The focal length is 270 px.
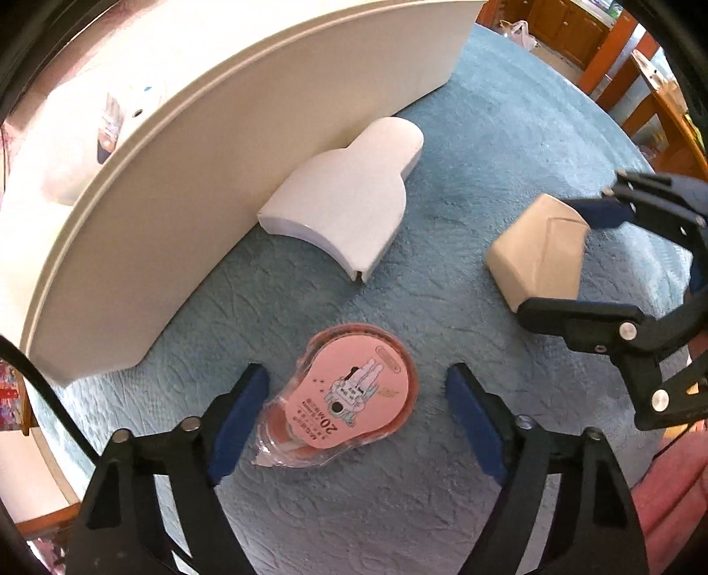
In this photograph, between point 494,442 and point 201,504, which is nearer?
point 201,504

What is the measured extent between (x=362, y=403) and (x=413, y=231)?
0.268 feet

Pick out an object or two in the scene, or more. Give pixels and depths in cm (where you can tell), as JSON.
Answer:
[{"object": "pink correction-tape dispenser", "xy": [349, 398], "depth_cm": 9.9}, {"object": "tall white bin", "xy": [177, 185]}, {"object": "white bottle-shaped box", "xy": [346, 199], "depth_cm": 11.3}, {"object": "blue textured cloth", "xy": [486, 132], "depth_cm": 14.0}]

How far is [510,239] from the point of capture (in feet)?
0.37

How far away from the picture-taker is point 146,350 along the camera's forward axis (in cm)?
11.4

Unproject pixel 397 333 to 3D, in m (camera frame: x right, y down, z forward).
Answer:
(0.019, 0.017, 0.119)

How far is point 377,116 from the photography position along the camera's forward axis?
130 mm

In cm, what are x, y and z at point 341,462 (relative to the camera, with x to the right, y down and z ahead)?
(-0.6, 7.7, 10.9)

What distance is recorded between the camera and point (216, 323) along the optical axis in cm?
12.0

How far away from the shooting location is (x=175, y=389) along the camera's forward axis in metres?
0.11

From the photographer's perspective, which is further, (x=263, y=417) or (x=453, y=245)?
(x=453, y=245)

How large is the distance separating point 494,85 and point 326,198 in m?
0.18

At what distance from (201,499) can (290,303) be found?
0.09 metres

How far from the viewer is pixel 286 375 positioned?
11.6 cm

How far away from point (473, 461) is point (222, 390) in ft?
0.42

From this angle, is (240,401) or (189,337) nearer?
(240,401)

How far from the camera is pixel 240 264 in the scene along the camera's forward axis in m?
0.12

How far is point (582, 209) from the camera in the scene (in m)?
0.11
